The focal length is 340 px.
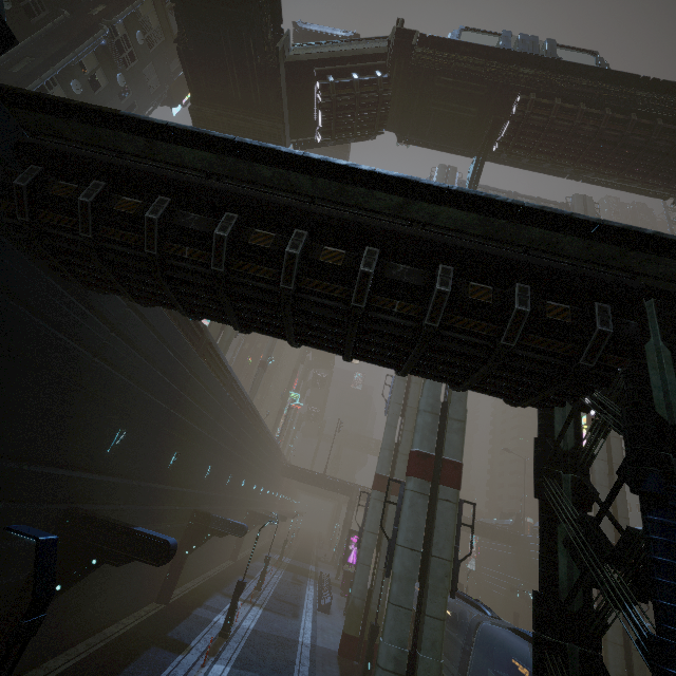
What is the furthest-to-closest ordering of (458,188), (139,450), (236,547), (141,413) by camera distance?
(236,547) > (139,450) > (141,413) > (458,188)

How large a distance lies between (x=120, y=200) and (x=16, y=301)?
3.88m

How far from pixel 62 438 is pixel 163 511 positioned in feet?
30.8

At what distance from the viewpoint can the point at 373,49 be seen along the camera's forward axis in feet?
61.2

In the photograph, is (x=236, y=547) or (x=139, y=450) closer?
(x=139, y=450)

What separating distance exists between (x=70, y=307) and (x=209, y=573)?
2869 cm

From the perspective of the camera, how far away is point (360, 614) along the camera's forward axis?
2017 cm

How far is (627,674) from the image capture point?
771 inches

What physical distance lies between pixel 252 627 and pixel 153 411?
607 inches

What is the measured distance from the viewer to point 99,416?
37.1ft

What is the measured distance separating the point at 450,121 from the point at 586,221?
18997 mm

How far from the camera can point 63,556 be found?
10.0 metres

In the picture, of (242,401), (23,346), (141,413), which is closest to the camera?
(23,346)

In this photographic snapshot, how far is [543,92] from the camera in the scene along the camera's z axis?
1811 cm

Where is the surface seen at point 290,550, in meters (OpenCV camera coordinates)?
(-7.77, 35.18, 55.88)

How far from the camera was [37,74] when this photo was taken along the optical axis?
15492mm

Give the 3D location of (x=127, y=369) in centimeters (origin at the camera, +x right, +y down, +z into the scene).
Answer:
(-731, 108, 1172)

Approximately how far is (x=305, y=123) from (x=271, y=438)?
35.6m

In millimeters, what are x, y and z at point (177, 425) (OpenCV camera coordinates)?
(-7775, 4234, 16422)

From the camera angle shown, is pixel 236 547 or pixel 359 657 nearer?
pixel 359 657

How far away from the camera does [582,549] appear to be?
5.91m

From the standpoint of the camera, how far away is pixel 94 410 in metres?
11.0
